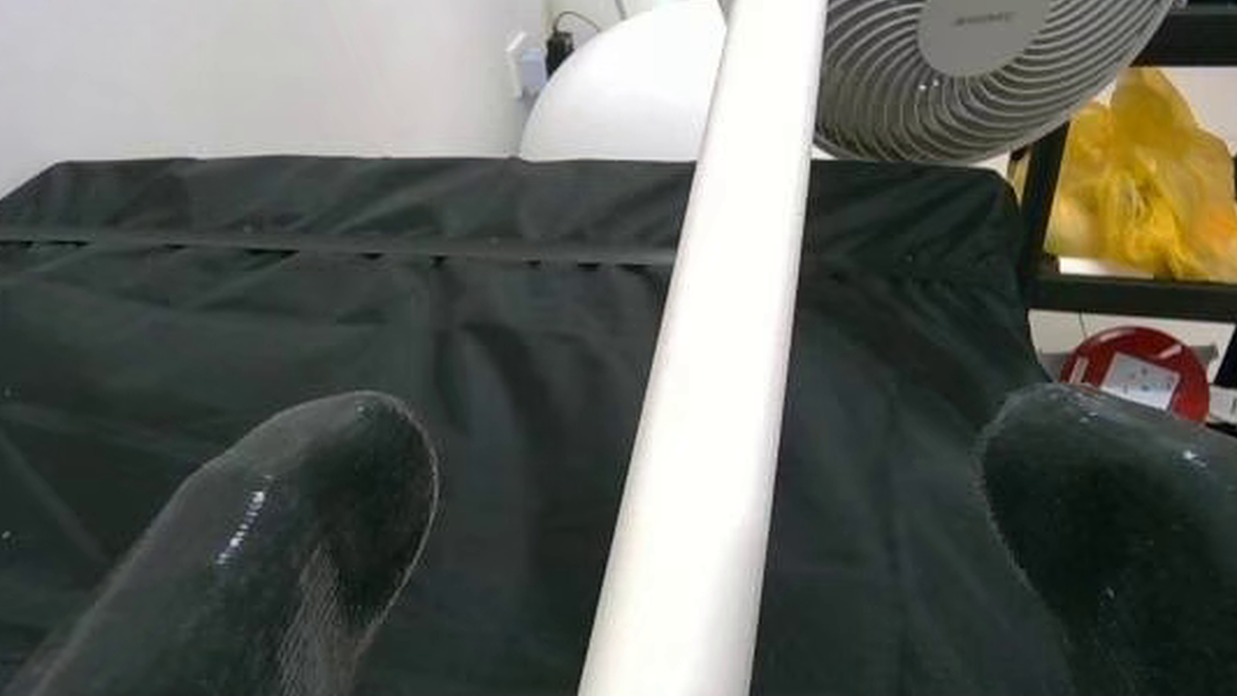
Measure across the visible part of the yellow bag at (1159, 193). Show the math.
True size ≈ 18.5 cm
Endpoints: (1144, 270), (1180, 95)
Apparent size = √((1180 − 1144)² + (270 − 95)²) = 179 px
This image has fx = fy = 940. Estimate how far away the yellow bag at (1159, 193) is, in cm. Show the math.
Distance from the camera = focal length × true size / apparent size = 940 × 18.5 / 179 = 97.2 cm
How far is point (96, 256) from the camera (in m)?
0.506
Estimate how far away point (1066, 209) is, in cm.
101.4
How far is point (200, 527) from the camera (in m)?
0.067
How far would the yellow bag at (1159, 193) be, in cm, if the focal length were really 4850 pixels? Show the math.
Distance from the camera = focal length × true size / apparent size = 4850 × 18.5 / 179 = 501.3 cm
